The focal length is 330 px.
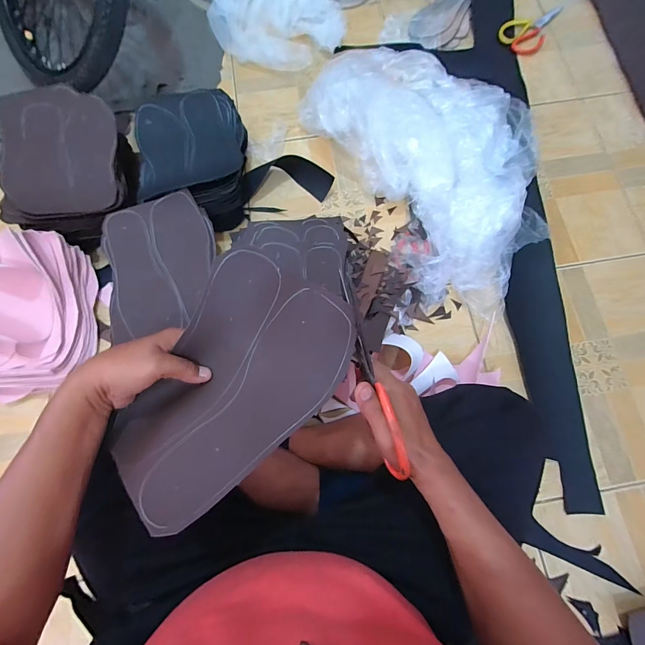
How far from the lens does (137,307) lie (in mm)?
556

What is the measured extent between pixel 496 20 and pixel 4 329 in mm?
1286

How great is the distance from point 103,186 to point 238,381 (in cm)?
51.9

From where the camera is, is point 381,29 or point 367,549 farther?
point 381,29

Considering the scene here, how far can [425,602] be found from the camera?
0.398m

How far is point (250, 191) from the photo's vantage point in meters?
0.685

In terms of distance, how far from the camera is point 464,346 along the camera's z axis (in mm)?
629

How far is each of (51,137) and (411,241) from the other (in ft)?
2.321

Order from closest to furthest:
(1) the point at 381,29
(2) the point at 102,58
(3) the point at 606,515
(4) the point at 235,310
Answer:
(4) the point at 235,310
(3) the point at 606,515
(2) the point at 102,58
(1) the point at 381,29

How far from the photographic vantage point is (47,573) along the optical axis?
0.898ft

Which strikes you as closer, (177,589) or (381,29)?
(177,589)

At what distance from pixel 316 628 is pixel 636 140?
109.2 centimetres

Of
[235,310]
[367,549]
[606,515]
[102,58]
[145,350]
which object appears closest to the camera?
[145,350]

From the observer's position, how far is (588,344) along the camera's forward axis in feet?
2.078

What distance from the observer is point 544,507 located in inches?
22.03

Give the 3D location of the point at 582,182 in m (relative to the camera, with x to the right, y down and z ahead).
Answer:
(0.551, -0.298, 0.715)

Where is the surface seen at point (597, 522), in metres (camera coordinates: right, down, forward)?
(0.444, 0.322, 0.552)

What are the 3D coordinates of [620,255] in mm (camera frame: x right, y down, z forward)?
(584, -132, 665)

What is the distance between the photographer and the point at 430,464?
13.21 inches

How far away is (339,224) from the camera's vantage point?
64.3 centimetres

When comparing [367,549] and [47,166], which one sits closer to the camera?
[367,549]

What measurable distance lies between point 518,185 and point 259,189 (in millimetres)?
496

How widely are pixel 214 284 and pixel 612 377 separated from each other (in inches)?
27.58
